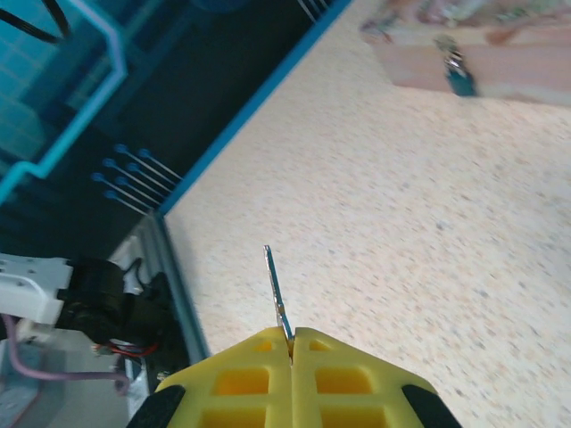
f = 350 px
Prompt: The spot at pixel (x=496, y=44) or the spot at pixel (x=203, y=230): which one is farther away from the camera?
A. the spot at pixel (x=496, y=44) B. the spot at pixel (x=203, y=230)
Response: B.

Prompt: Can you tell if the spot at pixel (x=494, y=362) is closer to the camera than the spot at pixel (x=136, y=55)?
A. Yes B. No
Response: A.

Prompt: Is the spot at pixel (x=103, y=205) set back farther from the camera than the spot at pixel (x=116, y=408)?
A. No B. Yes
Response: B.

Prompt: Depth estimate for the spot at pixel (x=542, y=350), please.
A. 1 inch B. 4 inches C. 2 inches D. 9 inches
Response: D.

Prompt: Taking depth into account, what's the distance between the spot at pixel (x=103, y=205) and the spot at pixel (x=494, y=362)?
A. 230 inches B. 56 inches C. 28 inches D. 114 inches
Response: C.

Prompt: Between the spot at pixel (x=116, y=408) and the spot at pixel (x=496, y=44), what's the distance?
A. 8 inches B. 24 inches C. 43 inches D. 14 inches
Response: B.

